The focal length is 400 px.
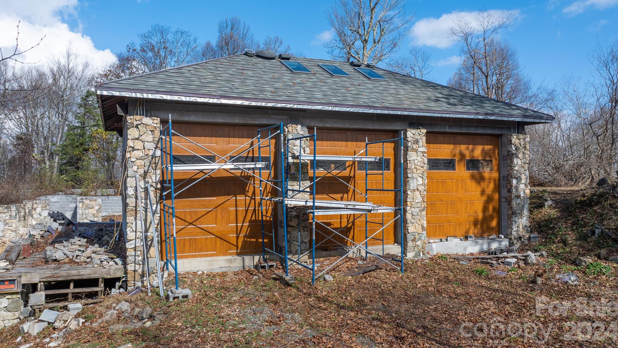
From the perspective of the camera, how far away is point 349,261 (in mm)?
9591

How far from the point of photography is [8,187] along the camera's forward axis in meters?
17.1

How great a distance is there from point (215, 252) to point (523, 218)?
27.7ft

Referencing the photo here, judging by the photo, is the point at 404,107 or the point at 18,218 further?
the point at 18,218

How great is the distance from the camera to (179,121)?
8583mm

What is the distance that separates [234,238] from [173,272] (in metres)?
1.48

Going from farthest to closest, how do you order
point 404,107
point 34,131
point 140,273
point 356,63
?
point 34,131 > point 356,63 > point 404,107 > point 140,273

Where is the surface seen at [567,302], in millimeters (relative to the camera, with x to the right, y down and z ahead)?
(4487, 2232, 6940)

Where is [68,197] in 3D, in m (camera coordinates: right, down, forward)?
(-11.87, 1.18, 19.85)

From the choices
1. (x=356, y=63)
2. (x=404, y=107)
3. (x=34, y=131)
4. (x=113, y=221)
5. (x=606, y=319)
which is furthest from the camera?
(x=34, y=131)

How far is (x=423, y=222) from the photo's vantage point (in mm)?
10168

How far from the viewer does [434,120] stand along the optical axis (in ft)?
34.1

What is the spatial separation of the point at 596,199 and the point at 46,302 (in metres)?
14.0

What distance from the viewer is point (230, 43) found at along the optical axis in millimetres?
33548

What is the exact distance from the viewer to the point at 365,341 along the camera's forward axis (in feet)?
17.8

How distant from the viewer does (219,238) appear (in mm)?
9037

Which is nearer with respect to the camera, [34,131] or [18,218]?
[18,218]

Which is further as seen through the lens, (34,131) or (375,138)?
(34,131)

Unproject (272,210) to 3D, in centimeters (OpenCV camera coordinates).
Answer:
(-85, 85, 938)

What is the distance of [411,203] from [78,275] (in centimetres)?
748

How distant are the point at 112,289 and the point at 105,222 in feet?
33.4

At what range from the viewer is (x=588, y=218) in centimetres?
1102

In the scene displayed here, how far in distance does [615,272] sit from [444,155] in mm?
4534
